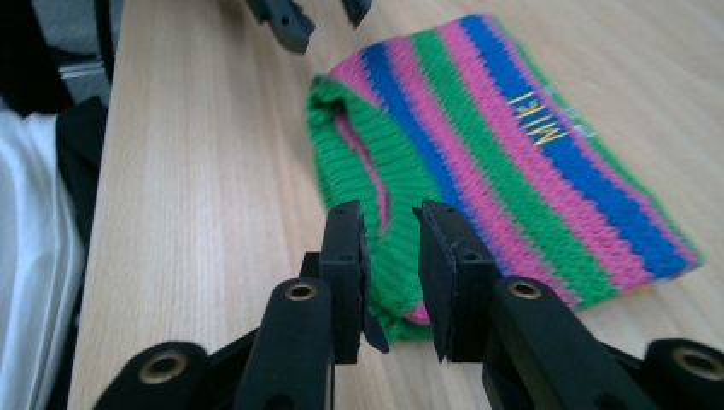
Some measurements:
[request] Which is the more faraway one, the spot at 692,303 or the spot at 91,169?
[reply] the spot at 91,169
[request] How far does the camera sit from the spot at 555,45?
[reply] 24.9 cm
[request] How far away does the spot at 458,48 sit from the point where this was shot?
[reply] 20.5 cm
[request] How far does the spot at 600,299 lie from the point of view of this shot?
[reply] 13.5 cm
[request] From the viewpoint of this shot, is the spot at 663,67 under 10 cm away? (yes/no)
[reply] no
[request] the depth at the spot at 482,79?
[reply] 19.3 cm
